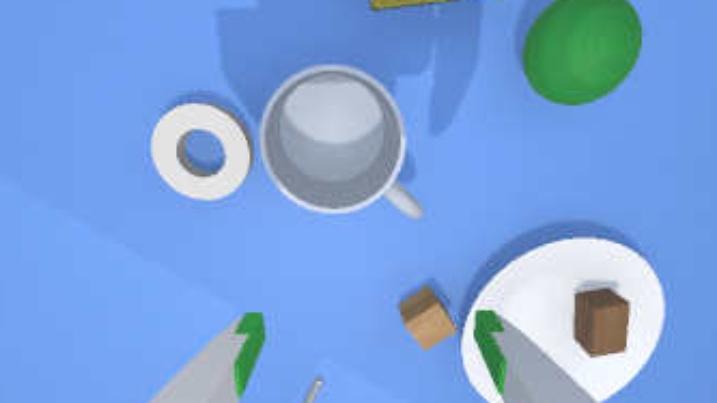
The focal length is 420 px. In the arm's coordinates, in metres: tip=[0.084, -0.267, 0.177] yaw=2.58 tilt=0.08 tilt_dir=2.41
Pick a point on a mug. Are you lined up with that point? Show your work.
Mug: pixel (334, 141)
Going straight down, the gripper lands at: (350, 212)
Offset right in the image ≈ -0.009 m
Offset up in the image ≈ 0.054 m
Image right, in the arm's axes = (cos(yaw), sin(yaw)) = (cos(2.58), sin(2.58)) = (-0.846, 0.533)
Image up, in the arm's axes = (-sin(yaw), cos(yaw)) = (-0.533, -0.846)
Move = offset right × image right + offset up × image up = -0.009 × (-0.846, 0.533) + 0.054 × (-0.533, -0.846) = (-0.021, -0.050) m
New position = tip + move = (0.084, -0.267) + (-0.021, -0.050) = (0.063, -0.317) m
Length of the move = √((-0.021)² + (-0.050)²) = 0.054 m
Lined up (within 0.02 m)? 0.054 ≥ 0.02, so no
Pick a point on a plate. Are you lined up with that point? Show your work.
Plate: pixel (552, 311)
Going straight down, the gripper lands at: (350, 212)
Offset right in the image ≈ 0.173 m
Offset up in the image ≈ -0.094 m
Image right, in the arm's axes = (cos(yaw), sin(yaw)) = (cos(2.58), sin(2.58)) = (-0.846, 0.533)
Image up, in the arm's axes = (-sin(yaw), cos(yaw)) = (-0.533, -0.846)
Move = offset right × image right + offset up × image up = 0.173 × (-0.846, 0.533) + (-0.094) × (-0.533, -0.846) = (-0.096, 0.172) m
New position = tip + move = (0.084, -0.267) + (-0.096, 0.172) = (-0.012, -0.095) m
Length of the move = √((-0.096)² + 0.172²) = 0.197 m
Lined up (within 0.02 m)? 0.197 ≥ 0.02, so no
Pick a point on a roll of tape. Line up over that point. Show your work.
Roll of tape: pixel (177, 156)
Going straight down, the gripper lands at: (350, 212)
Offset right in the image ≈ -0.115 m
Offset up in the image ≈ 0.049 m
Image right, in the arm's axes = (cos(yaw), sin(yaw)) = (cos(2.58), sin(2.58)) = (-0.846, 0.533)
Image up, in the arm's axes = (-sin(yaw), cos(yaw)) = (-0.533, -0.846)
Move = offset right × image right + offset up × image up = -0.115 × (-0.846, 0.533) + 0.049 × (-0.533, -0.846) = (0.071, -0.103) m
New position = tip + move = (0.084, -0.267) + (0.071, -0.103) = (0.155, -0.370) m
Length of the move = √(0.071² + (-0.103)²) = 0.125 m
Lined up already (within 0.02 m)? 0.125 ≥ 0.02, so no
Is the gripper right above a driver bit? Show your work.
Driver bit: pixel (311, 395)
Going straight down, the gripper lands at: (350, 212)
Offset right in the image ≈ -0.040 m
Offset up in the image ≈ -0.164 m
Image right, in the arm's axes = (cos(yaw), sin(yaw)) = (cos(2.58), sin(2.58)) = (-0.846, 0.533)
Image up, in the arm's axes = (-sin(yaw), cos(yaw)) = (-0.533, -0.846)
Move = offset right × image right + offset up × image up = -0.040 × (-0.846, 0.533) + (-0.164) × (-0.533, -0.846) = (0.121, 0.117) m
New position = tip + move = (0.084, -0.267) + (0.121, 0.117) = (0.205, -0.150) m
Length of the move = √(0.121² + 0.117²) = 0.168 m
Lined up (within 0.02 m)? 0.168 ≥ 0.02, so no
